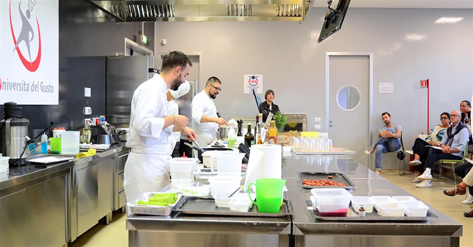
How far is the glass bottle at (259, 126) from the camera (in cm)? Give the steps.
Edges: (259, 113), (258, 144)
Real size ≈ 28.0 cm
Size in pixels = √((259 - 258)² + (144 - 113)²) = 31 px
Focal length ≈ 390 px
Distance from the camera = focal length · real size / size in pixels = 390 · 28.0 / 31 = 352.3 cm
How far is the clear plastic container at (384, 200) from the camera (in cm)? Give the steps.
Edges: (374, 208), (394, 199)
Real size ≈ 10.2 cm
Size in pixels = √((394 - 374)² + (208 - 199)²) = 22 px
Distance from the camera = focal length · real size / size in pixels = 390 · 10.2 / 22 = 180.8 cm
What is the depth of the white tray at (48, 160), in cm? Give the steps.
Edges: (29, 162), (73, 157)
Real size ≈ 36.2 cm
Size in pixels = √((73 - 29)² + (162 - 157)²) = 44 px
Distance from the camera = focal length · real size / size in pixels = 390 · 36.2 / 44 = 320.9 cm
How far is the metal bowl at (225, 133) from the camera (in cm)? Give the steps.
Edges: (217, 133), (236, 133)
Real size ≈ 24.5 cm
Size in pixels = 236 - 217 = 19 px
Distance from the camera = focal length · real size / size in pixels = 390 · 24.5 / 19 = 502.9 cm
